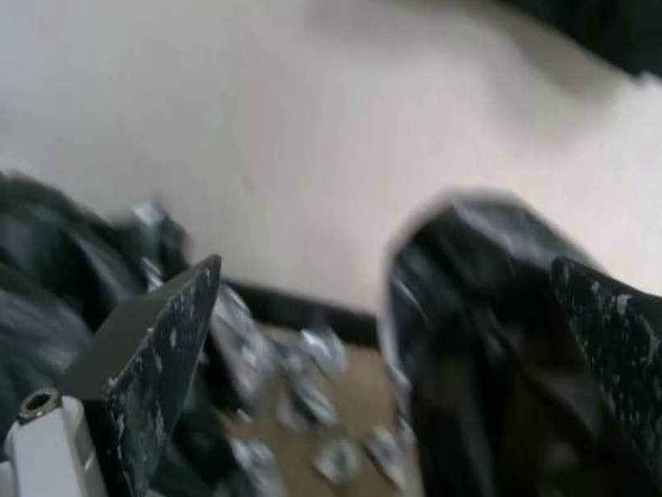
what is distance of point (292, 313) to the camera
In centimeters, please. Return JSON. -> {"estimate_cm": 55.6}
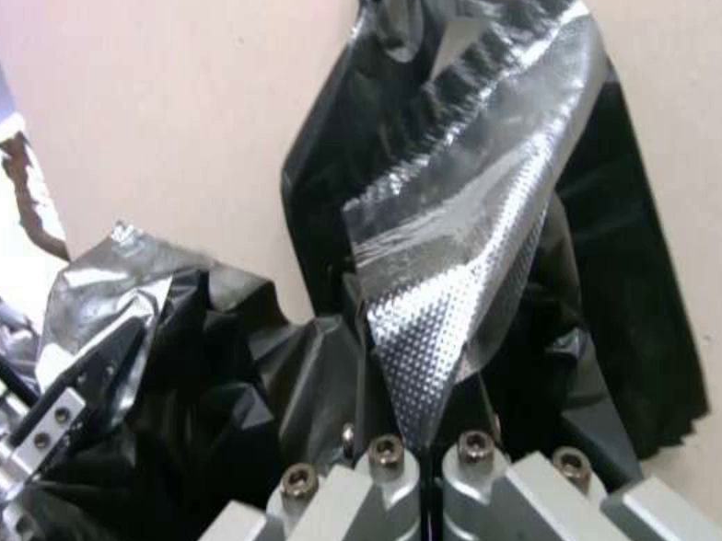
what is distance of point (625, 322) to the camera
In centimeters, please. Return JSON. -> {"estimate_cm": 34.4}
